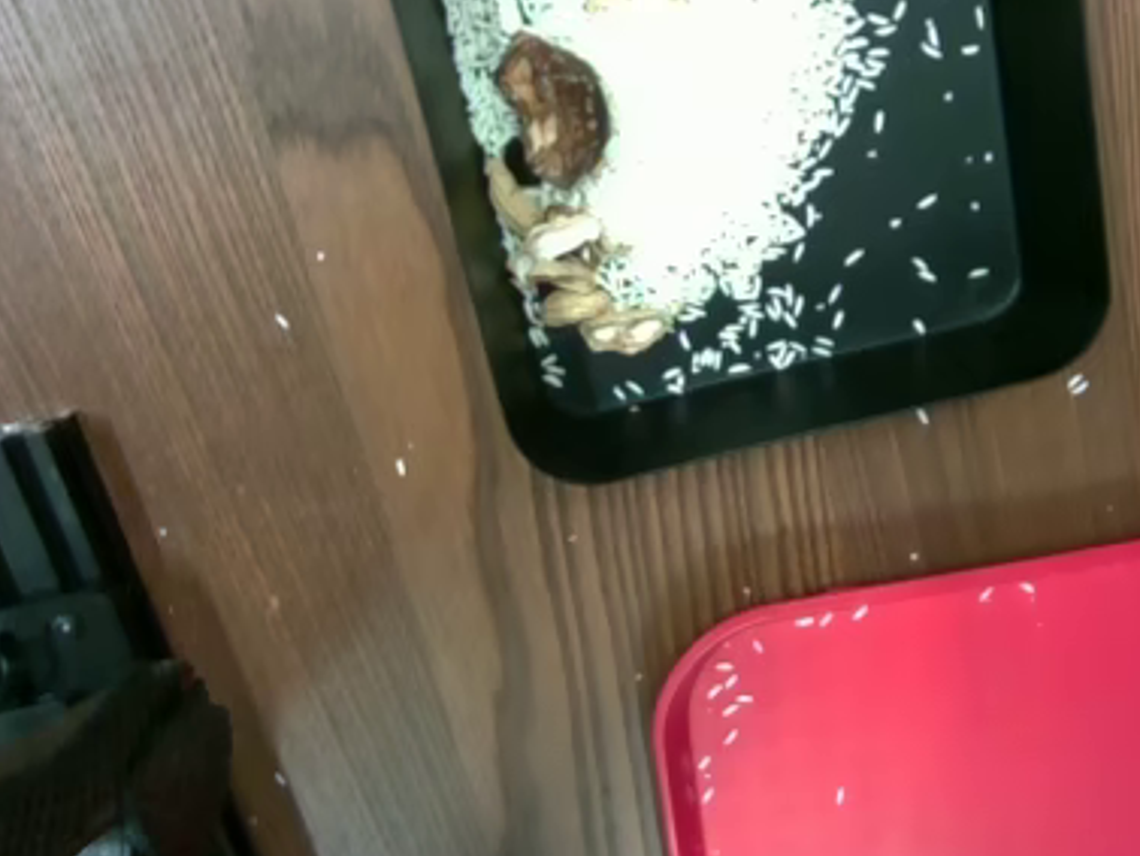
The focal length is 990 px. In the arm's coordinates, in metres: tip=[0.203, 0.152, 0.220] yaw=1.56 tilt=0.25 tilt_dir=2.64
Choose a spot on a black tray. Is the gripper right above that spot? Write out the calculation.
Black tray: at (1056, 346)
Where the gripper would land: (607, 303)
Gap right in the image ≈ 0.149 m
Gap up in the image ≈ -0.014 m
Image right, in the arm's axes = (cos(yaw), sin(yaw)) = (cos(1.56), sin(1.56)) = (0.011, 1.000)
Image up, in the arm's axes = (-sin(yaw), cos(yaw)) = (-1.000, 0.011)
Move = gap right * image right + gap up * image up = 0.149 * (0.011, 1.000) + (-0.014) * (-1.000, 0.011) = (0.016, 0.149) m
New position = tip + move = (0.203, 0.152) + (0.016, 0.149) = (0.219, 0.301) m
Length of the move = sqrt(0.016^2 + 0.149^2) = 0.150 m
Lined up (within 0.02 m)? 0.150 >= 0.02, so no
